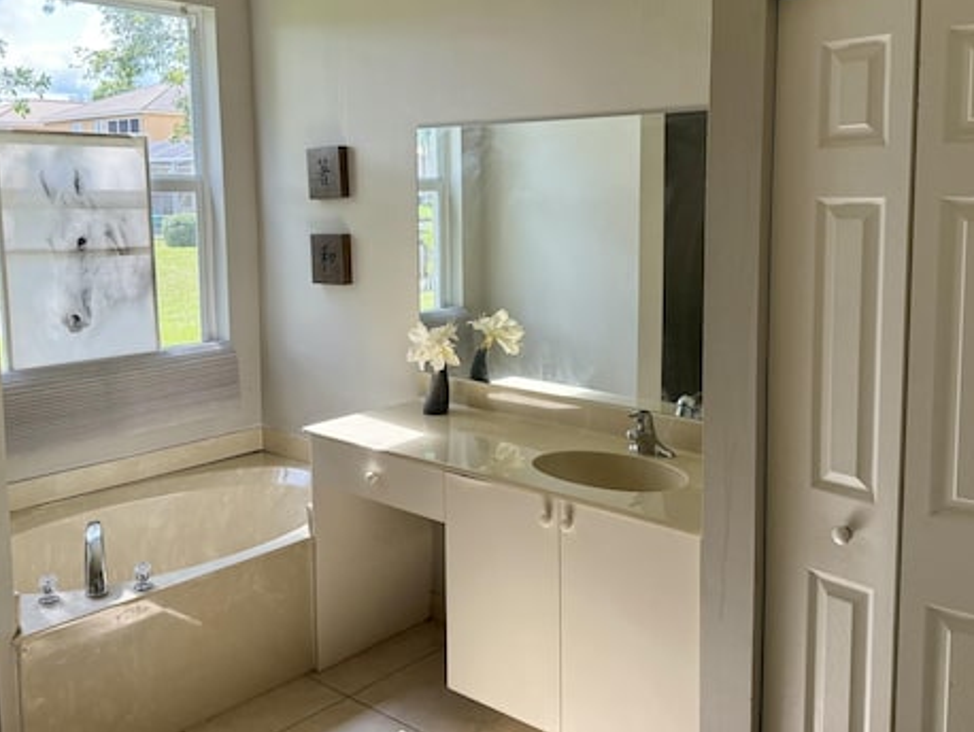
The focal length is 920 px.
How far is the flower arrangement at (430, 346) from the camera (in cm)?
301.8
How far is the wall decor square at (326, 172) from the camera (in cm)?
338.8
